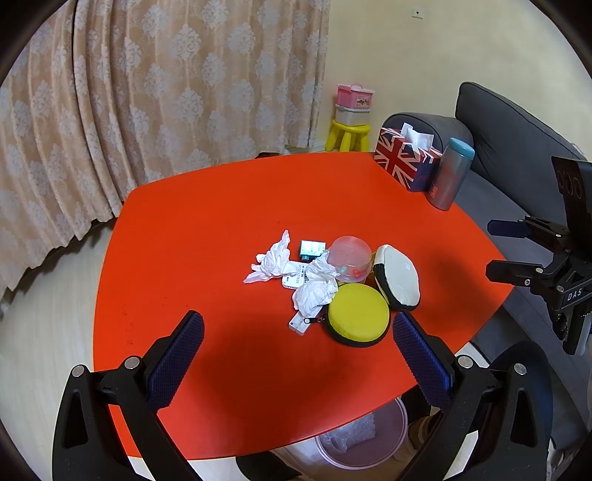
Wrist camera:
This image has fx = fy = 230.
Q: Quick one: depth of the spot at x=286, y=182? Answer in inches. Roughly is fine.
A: 17in from the camera.
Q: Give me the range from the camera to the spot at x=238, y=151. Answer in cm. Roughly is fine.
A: The spot at x=238, y=151 sits about 116cm away.
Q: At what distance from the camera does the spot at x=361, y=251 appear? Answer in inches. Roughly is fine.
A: Roughly 10in.
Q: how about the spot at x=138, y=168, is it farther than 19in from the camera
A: yep
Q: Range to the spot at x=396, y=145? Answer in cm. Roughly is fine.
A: Around 46cm.
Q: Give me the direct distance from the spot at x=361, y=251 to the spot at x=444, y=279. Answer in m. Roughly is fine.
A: 0.16m
